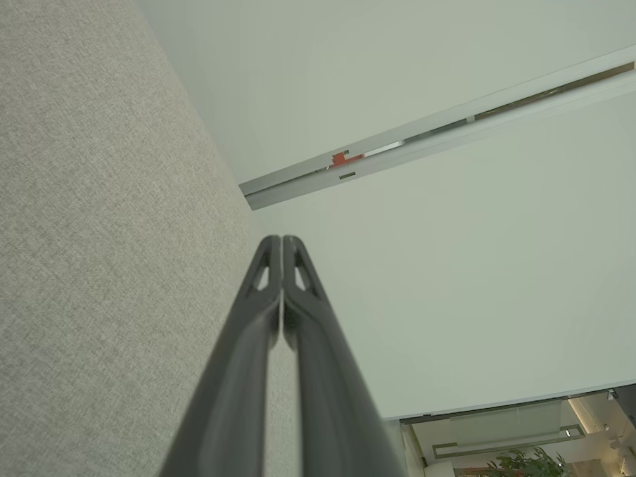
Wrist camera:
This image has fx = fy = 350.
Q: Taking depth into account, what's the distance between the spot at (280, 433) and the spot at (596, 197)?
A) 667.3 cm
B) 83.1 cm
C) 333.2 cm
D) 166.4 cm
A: B
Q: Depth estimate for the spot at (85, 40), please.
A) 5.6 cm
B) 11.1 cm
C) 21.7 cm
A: C
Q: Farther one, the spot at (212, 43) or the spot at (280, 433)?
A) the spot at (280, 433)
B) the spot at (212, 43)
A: B
